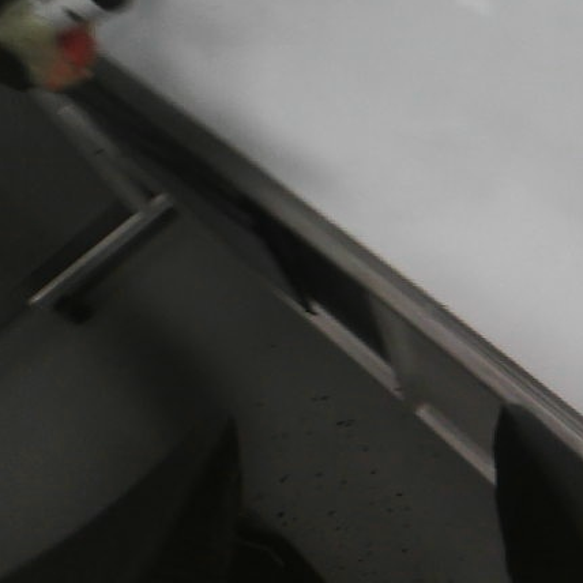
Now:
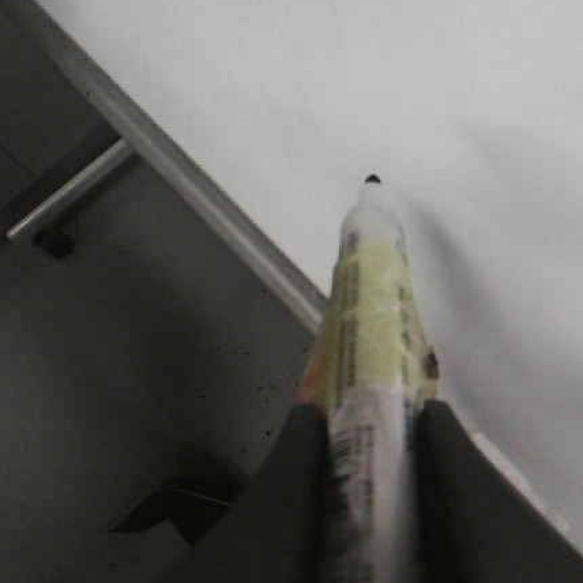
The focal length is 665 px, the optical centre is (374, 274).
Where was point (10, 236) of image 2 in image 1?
[32, 303]
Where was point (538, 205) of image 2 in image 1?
[483, 115]
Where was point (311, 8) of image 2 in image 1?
[314, 6]
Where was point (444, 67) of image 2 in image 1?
[411, 29]
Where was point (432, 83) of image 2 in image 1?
[403, 43]
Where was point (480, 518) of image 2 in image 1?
on the gripper
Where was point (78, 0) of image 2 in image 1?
[131, 31]
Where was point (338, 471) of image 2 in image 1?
moved
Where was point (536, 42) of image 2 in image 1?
[472, 0]
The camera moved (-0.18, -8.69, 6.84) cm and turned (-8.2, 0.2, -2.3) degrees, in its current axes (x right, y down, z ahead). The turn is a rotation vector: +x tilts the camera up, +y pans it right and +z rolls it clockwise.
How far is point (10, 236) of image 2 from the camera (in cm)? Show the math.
In image 1: (32, 303)
Lens distortion: small
Corrected for the turn = (32, 303) rotated by (8.2, -0.2, 2.3) degrees = (28, 194)
Disparity in y = 194 - 236 = -42 px
Pixels from centre = 194 - 274 = -80 px
Depth = (focal length × move down - pixels from centre × move ahead) / disparity = (665 × (-8.69) - (-80) × 6.84) / (-42) = (-5778.85 - (-547.2)) / (-42) = -5231.65 / (-42) = 124.6 cm
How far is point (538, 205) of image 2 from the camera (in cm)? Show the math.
In image 1: (483, 115)
Lens distortion: small
Corrected for the turn = (483, 115) rotated by (8.2, -0.2, 2.3) degrees = (494, 15)
Disparity in y = 15 - 205 = -190 px
Pixels from centre = 15 - 274 = -259 px
Depth = (focal length × move down - pixels from centre × move ahead) / disparity = (665 × (-8.69) - (-259) × 6.84) / (-190) = (-5778.85 - (-1771.56)) / (-190) = -4007.29 / (-190) = 21.1 cm
